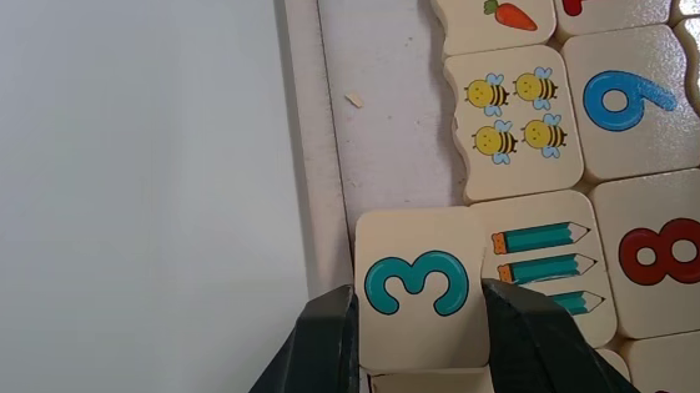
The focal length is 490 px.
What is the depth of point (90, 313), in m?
0.120
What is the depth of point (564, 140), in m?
0.114
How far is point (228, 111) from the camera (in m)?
0.125
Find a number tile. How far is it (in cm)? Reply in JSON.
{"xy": [675, 281], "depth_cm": 10.8}
